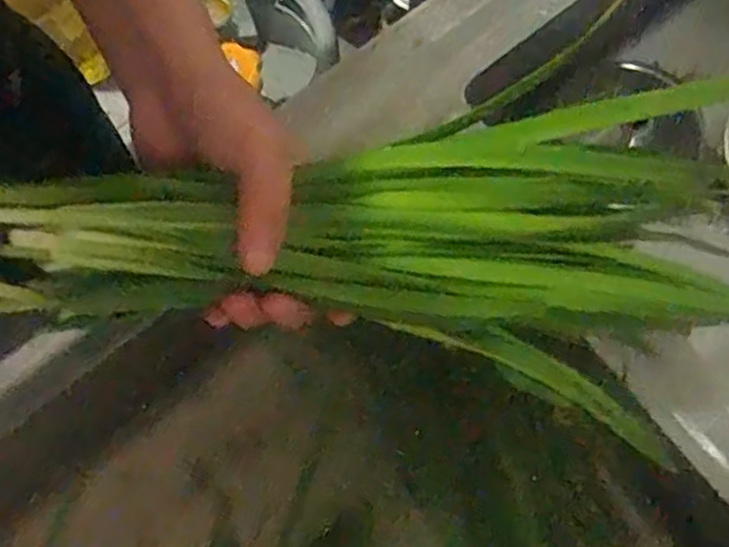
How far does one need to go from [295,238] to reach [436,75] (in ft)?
0.90

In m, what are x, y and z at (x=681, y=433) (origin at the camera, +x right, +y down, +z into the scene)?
(0.196, 0.099, 0.465)

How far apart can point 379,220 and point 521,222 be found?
0.06 metres

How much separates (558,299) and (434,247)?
0.203ft

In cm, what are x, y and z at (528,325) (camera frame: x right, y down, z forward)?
(7.3, 2.3, 33.5)

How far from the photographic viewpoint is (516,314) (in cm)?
33.0

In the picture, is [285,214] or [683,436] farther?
[683,436]

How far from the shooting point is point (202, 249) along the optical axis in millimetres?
313

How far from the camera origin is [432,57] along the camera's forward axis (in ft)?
1.76

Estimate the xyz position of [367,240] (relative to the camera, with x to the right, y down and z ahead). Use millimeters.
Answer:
(2, -14, 317)

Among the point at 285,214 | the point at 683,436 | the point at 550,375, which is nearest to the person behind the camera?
the point at 285,214

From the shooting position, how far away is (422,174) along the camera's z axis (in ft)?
1.04

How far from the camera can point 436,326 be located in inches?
12.90

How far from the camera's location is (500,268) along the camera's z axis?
327mm

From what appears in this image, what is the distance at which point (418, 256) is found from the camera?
32.0cm

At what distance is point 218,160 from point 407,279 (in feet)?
0.31

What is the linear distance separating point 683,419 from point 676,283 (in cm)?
15.4

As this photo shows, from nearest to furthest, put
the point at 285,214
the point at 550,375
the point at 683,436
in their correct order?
1. the point at 285,214
2. the point at 550,375
3. the point at 683,436

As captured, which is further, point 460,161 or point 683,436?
point 683,436

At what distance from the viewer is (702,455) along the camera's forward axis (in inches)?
18.14

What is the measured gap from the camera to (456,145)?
0.32 meters

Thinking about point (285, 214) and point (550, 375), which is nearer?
point (285, 214)
